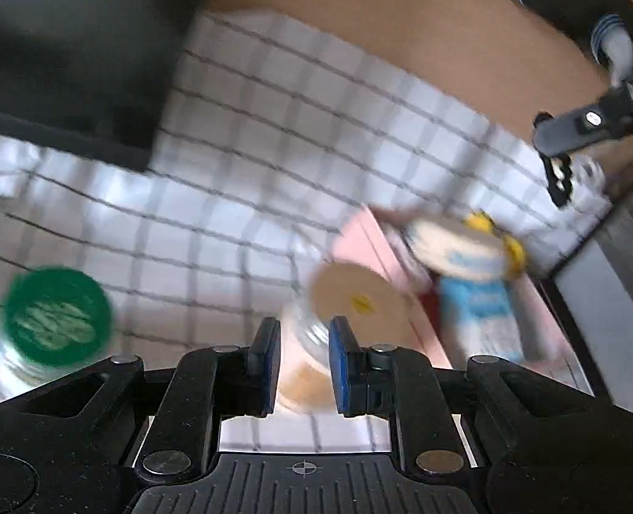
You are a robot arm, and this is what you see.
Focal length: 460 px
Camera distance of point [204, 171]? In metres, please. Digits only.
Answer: 0.380
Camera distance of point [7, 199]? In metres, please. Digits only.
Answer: 0.300
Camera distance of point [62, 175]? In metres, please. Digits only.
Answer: 0.332
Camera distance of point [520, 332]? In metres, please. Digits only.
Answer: 0.429
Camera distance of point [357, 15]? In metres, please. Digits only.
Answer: 0.380
